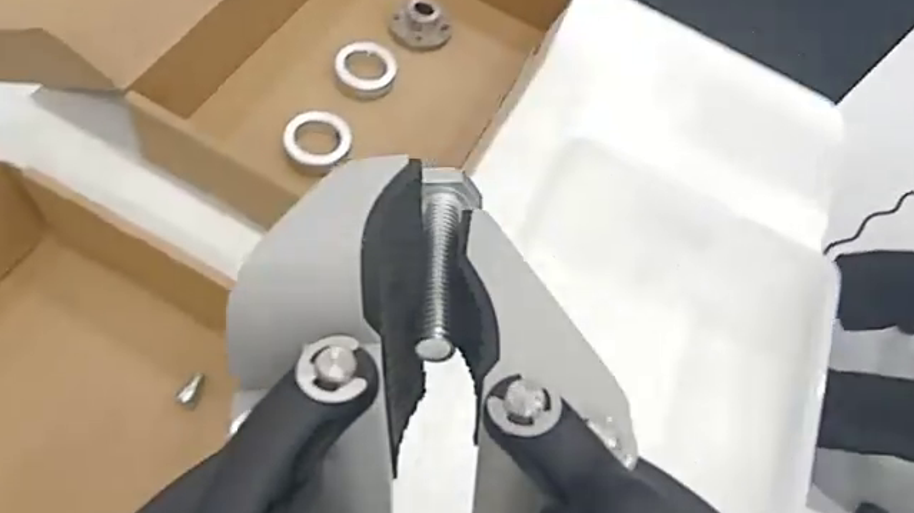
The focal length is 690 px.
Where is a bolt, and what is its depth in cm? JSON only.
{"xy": [451, 192], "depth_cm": 13.7}
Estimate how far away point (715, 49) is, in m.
0.668
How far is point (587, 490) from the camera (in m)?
0.079
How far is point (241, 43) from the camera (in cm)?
54.1
